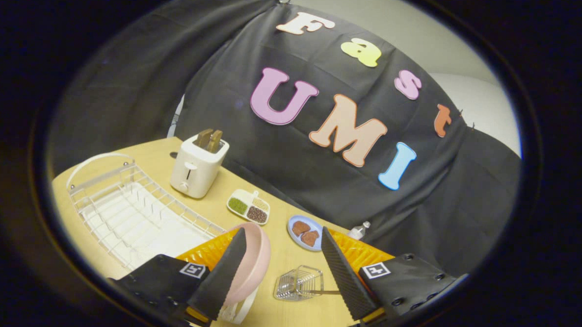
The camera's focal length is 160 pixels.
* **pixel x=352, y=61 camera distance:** 663 mm
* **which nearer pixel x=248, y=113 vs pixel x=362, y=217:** pixel x=248, y=113
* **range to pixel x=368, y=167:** 807 mm
